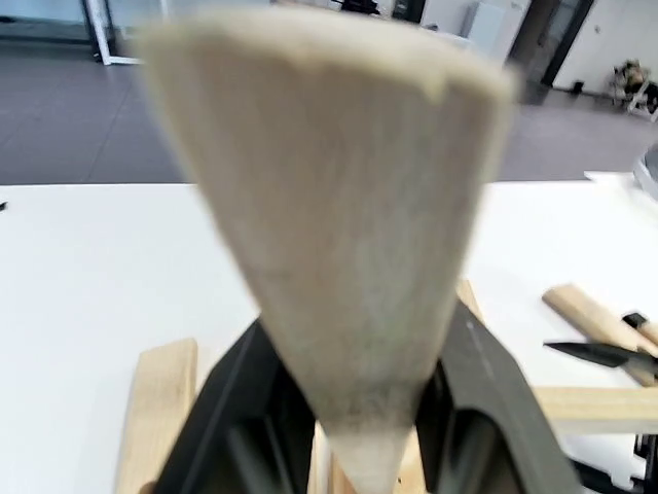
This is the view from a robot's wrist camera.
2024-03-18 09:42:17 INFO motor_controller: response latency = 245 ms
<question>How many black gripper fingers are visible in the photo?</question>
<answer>There are two black gripper fingers visible.</answer>
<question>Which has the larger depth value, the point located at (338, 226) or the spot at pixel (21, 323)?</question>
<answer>the spot at pixel (21, 323)</answer>
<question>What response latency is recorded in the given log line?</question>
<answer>The recorded response latency is 245 ms.</answer>
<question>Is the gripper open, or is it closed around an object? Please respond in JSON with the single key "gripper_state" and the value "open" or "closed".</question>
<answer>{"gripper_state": "closed"}</answer>
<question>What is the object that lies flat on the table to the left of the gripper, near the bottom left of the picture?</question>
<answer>It is a piece of light-coloured wood.</answer>
